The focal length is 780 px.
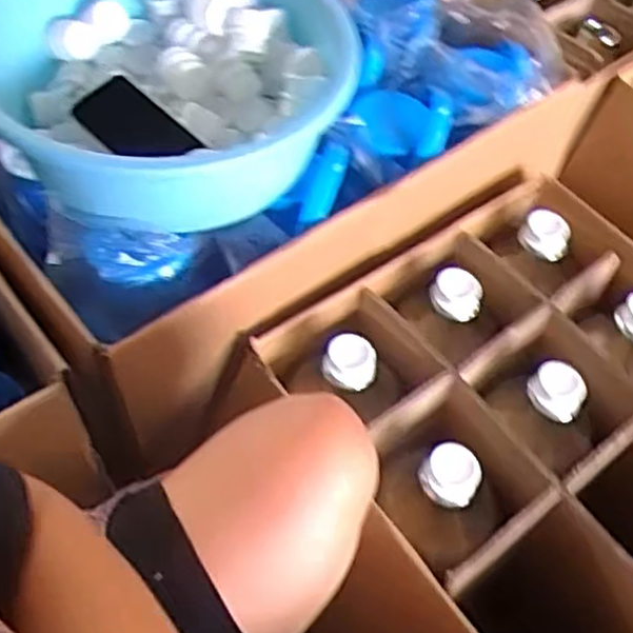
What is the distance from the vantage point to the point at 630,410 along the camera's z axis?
77.8 cm

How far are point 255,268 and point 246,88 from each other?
211 millimetres

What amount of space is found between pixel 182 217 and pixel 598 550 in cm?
48.2

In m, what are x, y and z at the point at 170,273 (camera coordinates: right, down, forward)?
(-0.141, -0.042, 0.757)

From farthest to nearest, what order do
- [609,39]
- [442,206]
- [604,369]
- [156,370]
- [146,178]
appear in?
[609,39]
[442,206]
[604,369]
[156,370]
[146,178]

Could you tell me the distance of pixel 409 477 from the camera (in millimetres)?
780

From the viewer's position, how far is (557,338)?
82.8 centimetres

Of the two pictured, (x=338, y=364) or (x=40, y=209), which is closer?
(x=338, y=364)

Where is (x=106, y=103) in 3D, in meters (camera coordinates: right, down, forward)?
(-0.213, -0.217, 0.795)

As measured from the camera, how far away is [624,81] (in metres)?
1.112

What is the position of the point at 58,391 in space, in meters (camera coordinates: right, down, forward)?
(-0.218, 0.063, 0.667)

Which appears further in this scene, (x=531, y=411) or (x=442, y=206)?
(x=442, y=206)

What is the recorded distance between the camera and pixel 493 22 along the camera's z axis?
0.994m

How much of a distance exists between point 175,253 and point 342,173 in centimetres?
22.5

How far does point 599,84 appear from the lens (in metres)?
1.098

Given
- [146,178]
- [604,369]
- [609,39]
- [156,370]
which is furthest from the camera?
[609,39]

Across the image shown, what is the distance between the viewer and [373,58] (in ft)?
3.325

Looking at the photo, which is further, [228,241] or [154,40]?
[154,40]

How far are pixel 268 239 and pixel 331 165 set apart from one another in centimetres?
13.2

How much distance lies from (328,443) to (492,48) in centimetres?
66.2

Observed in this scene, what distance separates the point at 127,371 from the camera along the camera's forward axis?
0.707 m

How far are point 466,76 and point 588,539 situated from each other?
566 millimetres

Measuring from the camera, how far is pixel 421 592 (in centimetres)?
62.0
